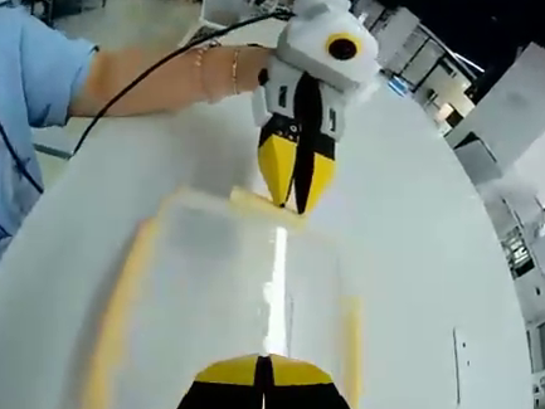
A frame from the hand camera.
[INFO] the spot at (291, 169) or the spot at (95, 181) in front: The spot at (291, 169).
[INFO] farther object (the spot at (239, 181) | the spot at (193, 334)): The spot at (239, 181).
[INFO] farther from camera (the spot at (149, 103) vs the spot at (455, 246)): The spot at (455, 246).
[INFO] the spot at (159, 166) range from camera: 27.0 centimetres.
